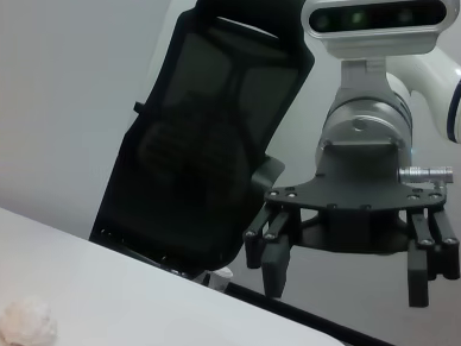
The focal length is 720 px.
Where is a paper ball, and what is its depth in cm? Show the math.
Pixel: (29, 324)
Edge pixels: (1, 315), (57, 331)
Size in pixels = √((57 − 1)² + (331 − 315)²) = 58 px
Real size ≈ 4.5 cm
Depth = focal length × real size / size in pixels = 720 × 4.5 / 58 = 55.9 cm
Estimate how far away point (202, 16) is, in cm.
248.6
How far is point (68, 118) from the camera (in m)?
0.858
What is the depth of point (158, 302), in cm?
72.4
